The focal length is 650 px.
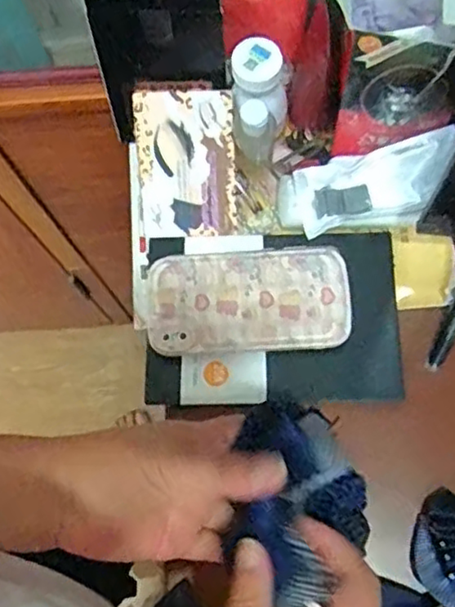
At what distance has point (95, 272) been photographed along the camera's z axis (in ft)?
3.583

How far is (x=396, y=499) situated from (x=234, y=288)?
0.214 meters

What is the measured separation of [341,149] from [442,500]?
0.985 ft

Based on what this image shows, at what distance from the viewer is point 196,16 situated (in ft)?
1.595

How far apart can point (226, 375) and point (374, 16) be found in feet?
0.957

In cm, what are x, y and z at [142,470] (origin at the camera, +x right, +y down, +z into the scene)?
(-4.4, 8.6, 33.9)

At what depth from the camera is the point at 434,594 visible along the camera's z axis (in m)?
0.465

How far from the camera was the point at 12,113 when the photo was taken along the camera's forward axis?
24.49 inches

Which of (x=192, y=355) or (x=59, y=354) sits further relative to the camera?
(x=59, y=354)

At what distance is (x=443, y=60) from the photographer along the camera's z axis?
0.429 m

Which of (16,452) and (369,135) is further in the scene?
(369,135)

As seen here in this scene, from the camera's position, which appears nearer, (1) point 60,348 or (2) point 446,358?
(2) point 446,358

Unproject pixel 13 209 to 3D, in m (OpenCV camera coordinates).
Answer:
(-0.275, -0.121, 0.852)

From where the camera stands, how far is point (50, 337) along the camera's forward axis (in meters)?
1.363

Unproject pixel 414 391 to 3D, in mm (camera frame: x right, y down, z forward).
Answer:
(157, 74, 543)

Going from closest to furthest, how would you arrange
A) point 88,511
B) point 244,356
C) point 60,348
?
point 88,511
point 244,356
point 60,348

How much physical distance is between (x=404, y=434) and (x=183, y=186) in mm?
278

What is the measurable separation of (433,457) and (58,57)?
0.470 metres

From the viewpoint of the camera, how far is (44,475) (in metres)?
0.334

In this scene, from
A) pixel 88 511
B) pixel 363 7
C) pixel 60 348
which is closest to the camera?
pixel 88 511

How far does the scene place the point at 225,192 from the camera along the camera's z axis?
1.823ft

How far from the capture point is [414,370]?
543 millimetres

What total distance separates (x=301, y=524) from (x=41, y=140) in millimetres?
484
